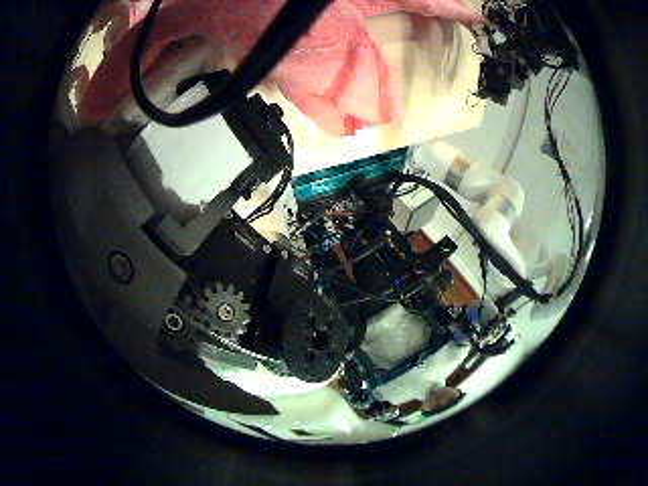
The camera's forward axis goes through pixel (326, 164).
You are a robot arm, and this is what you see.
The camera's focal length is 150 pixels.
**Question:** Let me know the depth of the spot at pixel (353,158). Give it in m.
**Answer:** Around 0.282 m

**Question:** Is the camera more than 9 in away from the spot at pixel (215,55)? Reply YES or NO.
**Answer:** NO

